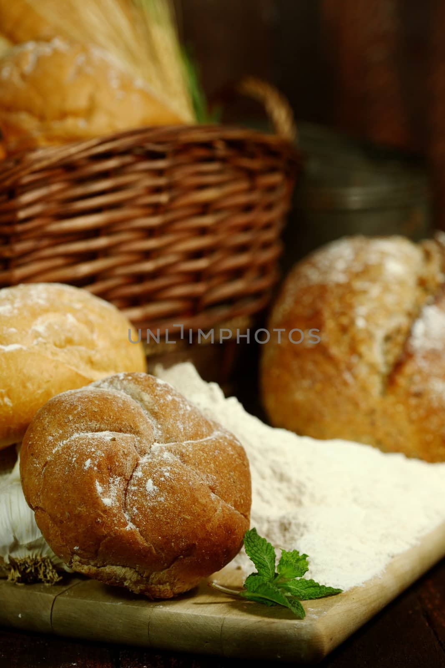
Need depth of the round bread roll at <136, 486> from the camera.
about 40.1 centimeters
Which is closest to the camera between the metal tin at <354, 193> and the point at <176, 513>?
the point at <176, 513>
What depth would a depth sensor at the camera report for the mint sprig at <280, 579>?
about 41.0 centimeters
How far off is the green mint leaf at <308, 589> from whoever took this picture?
about 40.7 centimeters
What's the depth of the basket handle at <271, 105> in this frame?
about 69.8 centimeters
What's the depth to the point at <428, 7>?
about 79.0 centimeters
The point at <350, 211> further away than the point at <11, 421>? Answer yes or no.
yes
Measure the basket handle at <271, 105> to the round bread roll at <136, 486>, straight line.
about 37.8 centimeters
